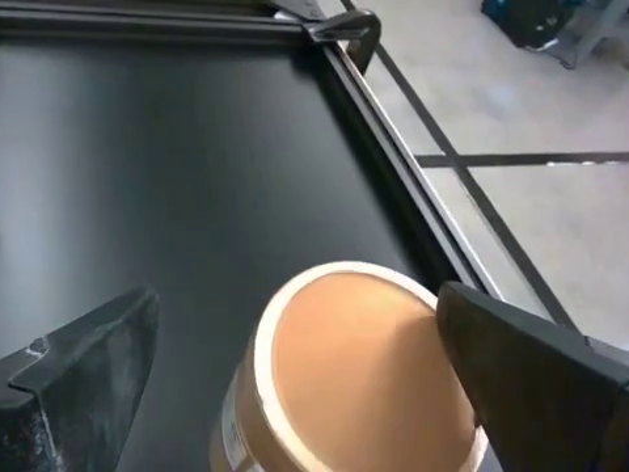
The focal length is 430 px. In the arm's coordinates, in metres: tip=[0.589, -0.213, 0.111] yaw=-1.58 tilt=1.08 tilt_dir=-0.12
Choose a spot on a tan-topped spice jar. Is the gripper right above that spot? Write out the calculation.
Tan-topped spice jar: at (361, 361)
Going straight down, the gripper lands at: (307, 305)
Offset right in the picture ≈ 0.012 m
Offset up in the picture ≈ -0.015 m
Picture right, in the arm's axes = (cos(yaw), sin(yaw)) = (cos(-1.58), sin(-1.58)) = (-0.009, -1.000)
Picture up, in the arm's axes = (-sin(yaw), cos(yaw)) = (1.000, -0.009)
Move = offset right × picture right + offset up × picture up = 0.012 × (-0.009, -1.000) + (-0.015) × (1.000, -0.009) = (-0.015, -0.012) m
Goal = tip + move = (0.589, -0.213) + (-0.015, -0.012) = (0.574, -0.225) m
Distance to move = √((-0.015)² + (-0.012)²) = 0.019 m
Lined up (within 0.02 m)? 0.019 < 0.02, so yes
